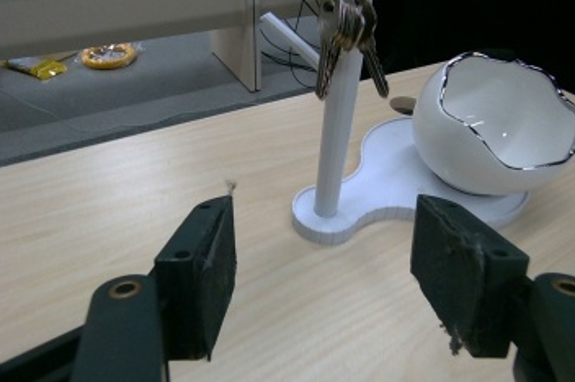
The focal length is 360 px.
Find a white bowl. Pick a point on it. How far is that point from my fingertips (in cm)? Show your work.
Where the fingertips would meet: pixel (327, 219), depth ≈ 11.4 cm
White bowl: pixel (500, 126), depth ≈ 34.6 cm
Ahead = object depth - fingertip depth = 34.6 - 11.4 = 23.2 cm
Right of the fingertips ≈ 19.0 cm
Down from the fingertips ≈ -7.6 cm
Total distance = sqrt(ahead^2 + right^2 + down^2) = sqrt(23.2^2 + 19.0^2 + (-7.6)^2) = 30.9 cm
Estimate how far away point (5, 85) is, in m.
1.693
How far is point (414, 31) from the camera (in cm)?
132.4
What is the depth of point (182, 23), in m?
1.349
